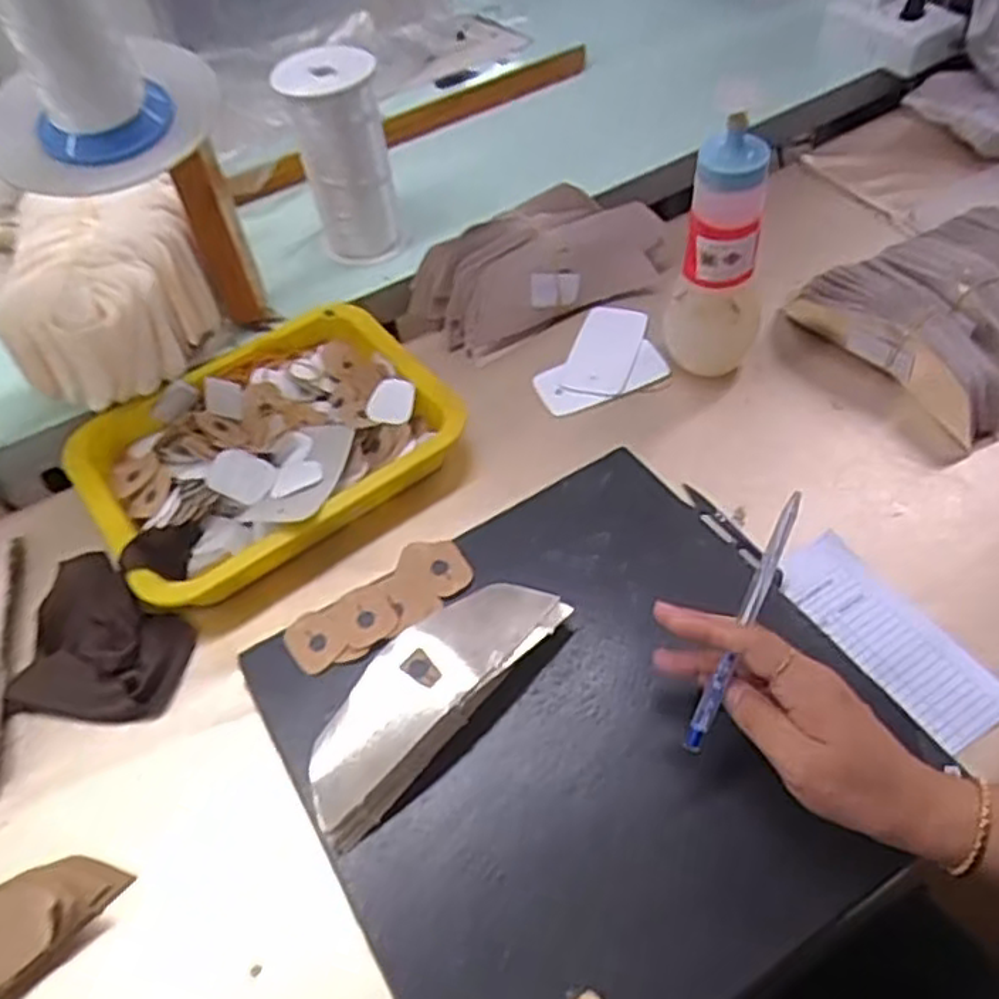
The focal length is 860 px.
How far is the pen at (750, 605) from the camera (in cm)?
44.2
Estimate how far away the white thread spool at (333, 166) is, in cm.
72.8
